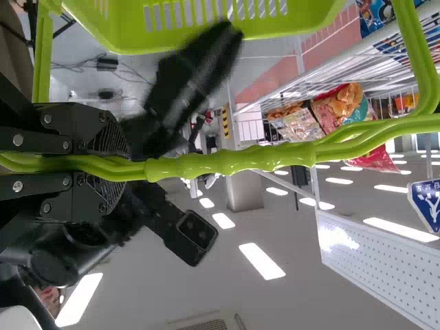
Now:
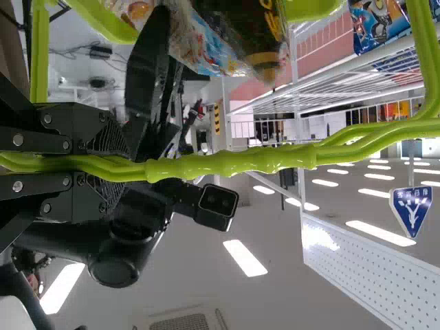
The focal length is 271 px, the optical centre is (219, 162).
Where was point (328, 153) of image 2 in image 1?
moved
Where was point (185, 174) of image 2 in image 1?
moved
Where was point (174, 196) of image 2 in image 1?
moved
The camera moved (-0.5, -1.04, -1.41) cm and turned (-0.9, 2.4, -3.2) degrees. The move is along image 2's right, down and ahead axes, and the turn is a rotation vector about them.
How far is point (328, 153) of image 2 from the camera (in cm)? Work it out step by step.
Match in image 1: it moved, so can't triangulate
Depth ≈ 13.4 cm
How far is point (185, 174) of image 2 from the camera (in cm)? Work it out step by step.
Match in image 1: it moved, so can't triangulate
Depth ≈ 13.8 cm
